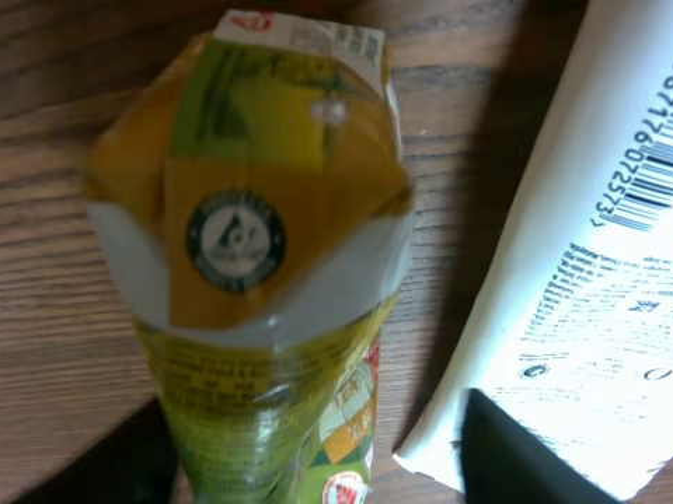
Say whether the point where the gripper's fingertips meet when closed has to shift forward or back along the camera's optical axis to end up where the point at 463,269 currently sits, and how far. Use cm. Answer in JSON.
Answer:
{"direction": "forward", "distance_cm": 3.3}

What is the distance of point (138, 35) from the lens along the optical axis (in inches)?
3.48

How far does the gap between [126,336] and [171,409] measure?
0.09m

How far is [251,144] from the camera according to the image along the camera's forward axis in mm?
47

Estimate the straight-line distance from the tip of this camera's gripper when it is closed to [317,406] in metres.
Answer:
0.03

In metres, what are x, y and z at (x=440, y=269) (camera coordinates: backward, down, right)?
(-0.128, 0.005, 0.029)

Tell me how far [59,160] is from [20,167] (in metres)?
0.01

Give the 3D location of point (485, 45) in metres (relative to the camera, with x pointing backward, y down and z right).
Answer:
(-0.092, -0.041, 0.030)

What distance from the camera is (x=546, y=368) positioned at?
10.3 centimetres

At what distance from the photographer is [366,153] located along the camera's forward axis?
0.05 m

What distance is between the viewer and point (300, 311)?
0.05m

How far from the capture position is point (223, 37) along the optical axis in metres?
0.06

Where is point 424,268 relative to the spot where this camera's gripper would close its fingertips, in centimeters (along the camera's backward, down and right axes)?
(-3.3, -2.9, 3.0)

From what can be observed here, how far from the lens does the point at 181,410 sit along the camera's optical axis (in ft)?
0.21

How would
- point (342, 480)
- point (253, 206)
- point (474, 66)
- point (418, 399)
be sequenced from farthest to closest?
point (418, 399), point (342, 480), point (474, 66), point (253, 206)

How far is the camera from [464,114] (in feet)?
0.33

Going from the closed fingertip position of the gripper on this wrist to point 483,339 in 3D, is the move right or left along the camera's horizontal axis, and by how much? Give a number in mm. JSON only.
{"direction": "right", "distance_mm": 40}

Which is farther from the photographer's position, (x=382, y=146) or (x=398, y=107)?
(x=398, y=107)

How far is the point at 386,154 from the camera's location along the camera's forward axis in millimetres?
51

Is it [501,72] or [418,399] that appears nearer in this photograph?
[501,72]

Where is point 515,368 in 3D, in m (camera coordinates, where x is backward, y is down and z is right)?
(-0.106, 0.027, 0.041)

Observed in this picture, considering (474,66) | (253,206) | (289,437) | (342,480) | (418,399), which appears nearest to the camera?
(253,206)

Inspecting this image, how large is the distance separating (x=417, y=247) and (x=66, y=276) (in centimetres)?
10.0

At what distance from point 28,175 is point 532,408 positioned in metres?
0.14

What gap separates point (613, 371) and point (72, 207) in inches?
5.23

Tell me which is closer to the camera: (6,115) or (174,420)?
(174,420)
